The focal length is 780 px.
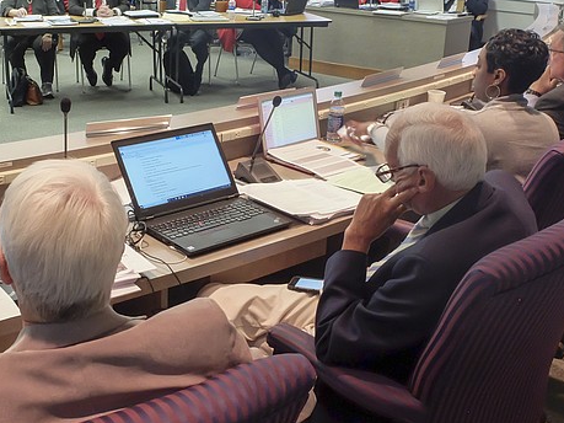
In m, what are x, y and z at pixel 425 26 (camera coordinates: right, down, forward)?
(1.36, -1.76, 7.54)

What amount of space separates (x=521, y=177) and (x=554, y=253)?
112cm

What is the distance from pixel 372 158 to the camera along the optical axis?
126 inches

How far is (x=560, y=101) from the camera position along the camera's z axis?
122 inches

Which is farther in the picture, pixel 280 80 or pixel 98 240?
pixel 280 80

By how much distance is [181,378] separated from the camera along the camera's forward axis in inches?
43.4

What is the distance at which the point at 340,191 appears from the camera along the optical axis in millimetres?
2794

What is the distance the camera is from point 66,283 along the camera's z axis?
1.13 m

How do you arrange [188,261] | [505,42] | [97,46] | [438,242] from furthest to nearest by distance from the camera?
[97,46] → [505,42] → [188,261] → [438,242]

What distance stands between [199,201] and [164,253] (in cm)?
35

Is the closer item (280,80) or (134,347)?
(134,347)

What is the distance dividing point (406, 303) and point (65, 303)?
77 cm

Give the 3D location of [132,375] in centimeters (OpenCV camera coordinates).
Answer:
(-20, 22, 106)

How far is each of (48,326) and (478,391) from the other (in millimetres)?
944

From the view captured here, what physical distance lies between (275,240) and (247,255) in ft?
0.42

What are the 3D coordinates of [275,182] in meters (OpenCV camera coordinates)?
(-0.02, -0.10, 2.84)

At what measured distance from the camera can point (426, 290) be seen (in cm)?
165

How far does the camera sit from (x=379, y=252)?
3238mm

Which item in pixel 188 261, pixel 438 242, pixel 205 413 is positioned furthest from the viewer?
pixel 188 261

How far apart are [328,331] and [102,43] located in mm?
6131

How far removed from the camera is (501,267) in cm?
150

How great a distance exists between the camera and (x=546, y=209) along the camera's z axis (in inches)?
94.7

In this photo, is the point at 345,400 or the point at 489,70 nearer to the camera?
the point at 345,400
